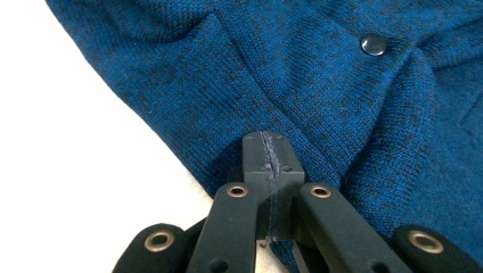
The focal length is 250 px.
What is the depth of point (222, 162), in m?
0.100
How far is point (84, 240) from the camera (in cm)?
10.6
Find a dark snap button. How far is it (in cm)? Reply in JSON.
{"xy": [371, 43], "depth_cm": 13.6}
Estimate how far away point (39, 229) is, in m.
0.106
